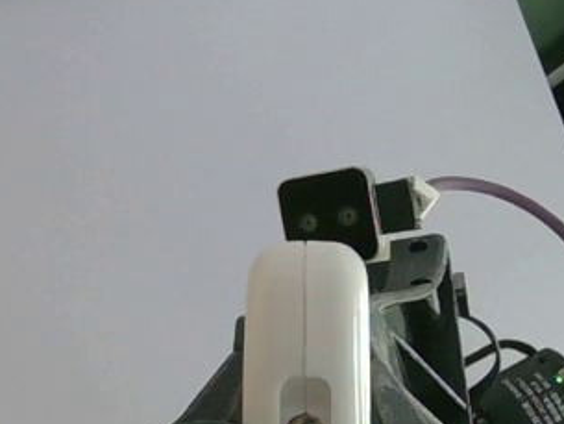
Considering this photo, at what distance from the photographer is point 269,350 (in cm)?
10.4

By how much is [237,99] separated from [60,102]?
20.0 cm

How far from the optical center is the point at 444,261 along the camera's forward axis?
0.299 metres

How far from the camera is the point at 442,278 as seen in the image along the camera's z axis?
298 millimetres

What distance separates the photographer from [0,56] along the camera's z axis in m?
0.904

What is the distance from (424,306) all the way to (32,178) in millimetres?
674

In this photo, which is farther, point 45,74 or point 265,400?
point 45,74

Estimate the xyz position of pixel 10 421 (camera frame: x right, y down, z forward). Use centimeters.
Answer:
(-27.4, 21.2, 80.0)

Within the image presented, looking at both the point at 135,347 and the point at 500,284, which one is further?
the point at 500,284

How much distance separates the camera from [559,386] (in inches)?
13.47

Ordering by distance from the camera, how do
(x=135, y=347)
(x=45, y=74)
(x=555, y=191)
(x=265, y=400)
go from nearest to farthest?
1. (x=265, y=400)
2. (x=135, y=347)
3. (x=45, y=74)
4. (x=555, y=191)

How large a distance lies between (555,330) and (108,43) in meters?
0.630

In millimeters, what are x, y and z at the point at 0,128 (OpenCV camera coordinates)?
(-304, -89, 882)

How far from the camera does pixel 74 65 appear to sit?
0.919 metres

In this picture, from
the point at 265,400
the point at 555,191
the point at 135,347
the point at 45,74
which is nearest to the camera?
the point at 265,400

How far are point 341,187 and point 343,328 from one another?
250 millimetres

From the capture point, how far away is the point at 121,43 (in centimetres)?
93.8

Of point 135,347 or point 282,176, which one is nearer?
point 135,347

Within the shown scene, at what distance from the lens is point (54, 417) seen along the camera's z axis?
809 millimetres

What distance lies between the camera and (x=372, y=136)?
97.5 centimetres

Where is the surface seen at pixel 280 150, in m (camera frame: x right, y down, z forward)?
(-0.001, -0.070, 0.944)

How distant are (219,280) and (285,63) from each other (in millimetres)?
278

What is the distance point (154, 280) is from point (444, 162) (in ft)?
1.260
